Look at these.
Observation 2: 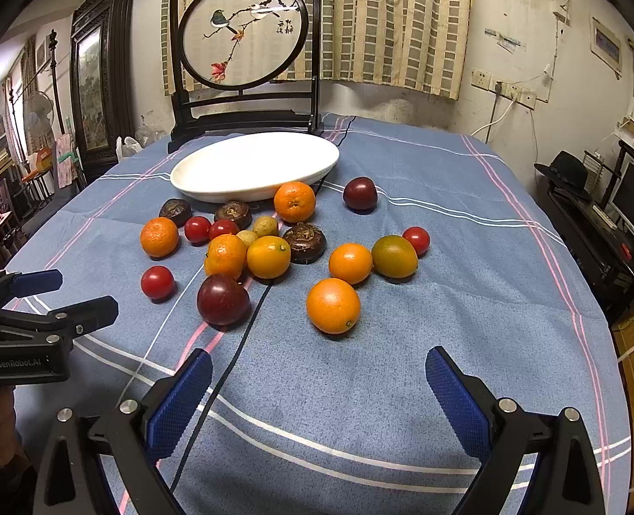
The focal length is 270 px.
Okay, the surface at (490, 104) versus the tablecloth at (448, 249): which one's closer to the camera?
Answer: The tablecloth at (448, 249)
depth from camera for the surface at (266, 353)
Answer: 0.174 m
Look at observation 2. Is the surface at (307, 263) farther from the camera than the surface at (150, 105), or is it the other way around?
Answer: The surface at (150, 105)
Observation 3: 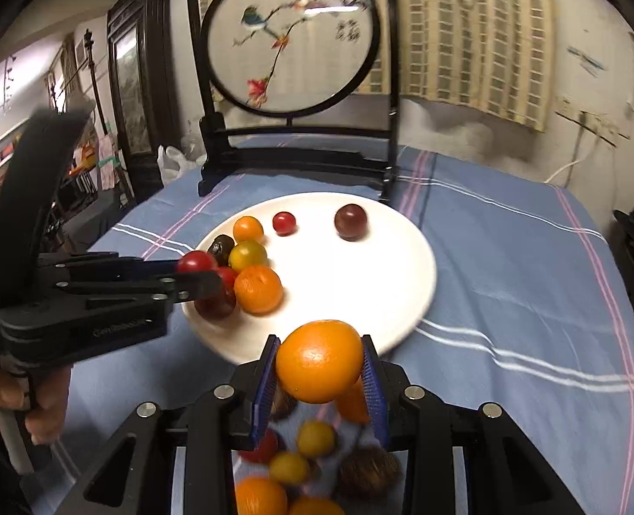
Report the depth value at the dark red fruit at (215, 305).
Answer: 0.216 m
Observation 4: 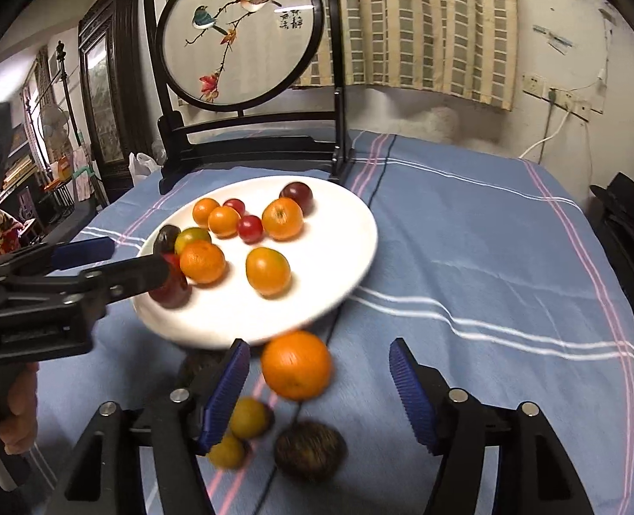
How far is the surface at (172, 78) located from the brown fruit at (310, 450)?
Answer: 0.553 m
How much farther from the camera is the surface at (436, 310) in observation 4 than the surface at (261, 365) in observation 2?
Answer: 0.031 m
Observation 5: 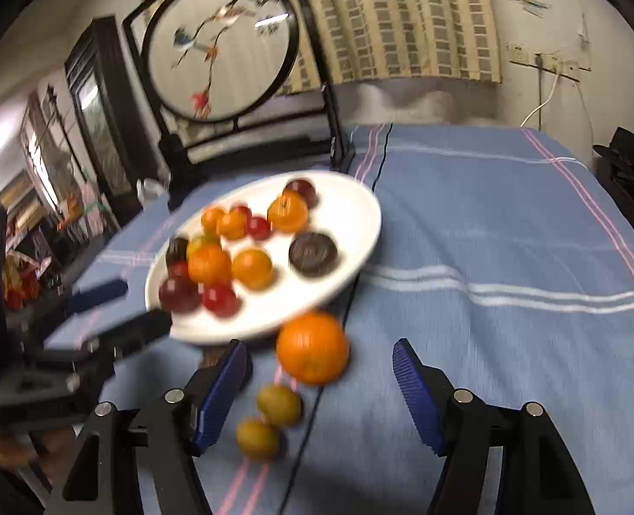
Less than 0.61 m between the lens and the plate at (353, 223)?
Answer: Yes
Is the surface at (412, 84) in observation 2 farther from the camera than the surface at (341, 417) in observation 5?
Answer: Yes
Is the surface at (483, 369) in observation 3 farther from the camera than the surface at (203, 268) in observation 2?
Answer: No
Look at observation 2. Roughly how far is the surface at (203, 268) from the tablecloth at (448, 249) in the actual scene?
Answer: 0.250 m
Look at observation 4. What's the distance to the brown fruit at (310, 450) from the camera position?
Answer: 0.119 m
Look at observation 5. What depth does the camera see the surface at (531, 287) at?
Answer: 0.167 m
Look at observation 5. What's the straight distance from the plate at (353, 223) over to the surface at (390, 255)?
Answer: 0.051 m
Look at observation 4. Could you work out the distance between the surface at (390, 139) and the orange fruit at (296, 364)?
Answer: 0.520 m
